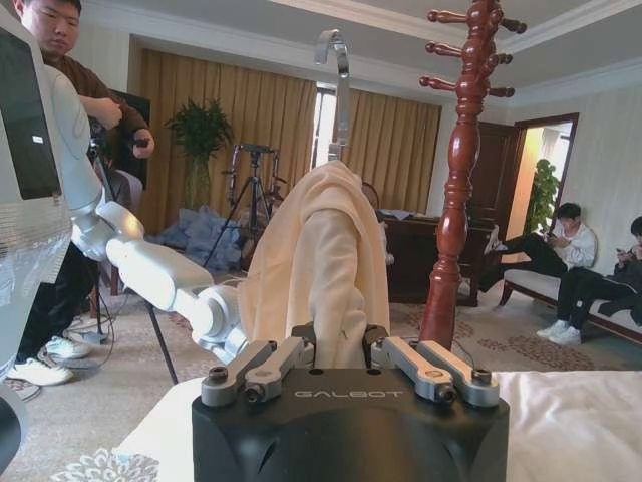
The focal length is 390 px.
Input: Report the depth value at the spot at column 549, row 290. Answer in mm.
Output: roughly 3531 millimetres
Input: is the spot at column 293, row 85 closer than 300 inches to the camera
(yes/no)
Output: yes
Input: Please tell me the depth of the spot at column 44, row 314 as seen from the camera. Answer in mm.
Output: roughly 1686 millimetres
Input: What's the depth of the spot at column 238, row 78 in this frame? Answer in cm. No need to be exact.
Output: roughly 484 centimetres
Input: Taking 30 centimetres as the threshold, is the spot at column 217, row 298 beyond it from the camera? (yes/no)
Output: yes
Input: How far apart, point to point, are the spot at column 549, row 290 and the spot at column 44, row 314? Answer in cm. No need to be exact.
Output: roughly 377 centimetres
